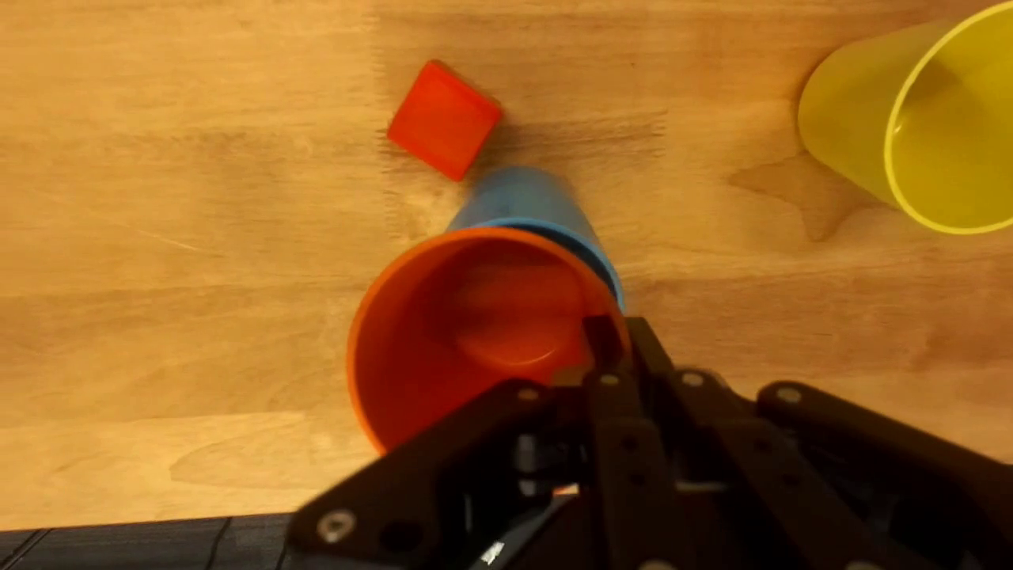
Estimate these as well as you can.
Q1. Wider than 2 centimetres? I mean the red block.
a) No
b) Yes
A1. b

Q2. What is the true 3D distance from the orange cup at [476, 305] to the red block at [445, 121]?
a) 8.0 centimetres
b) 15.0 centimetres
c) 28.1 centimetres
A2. a

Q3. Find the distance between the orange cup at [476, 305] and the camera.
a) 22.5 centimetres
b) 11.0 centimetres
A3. a

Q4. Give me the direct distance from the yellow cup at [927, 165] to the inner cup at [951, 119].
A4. 2.2 centimetres

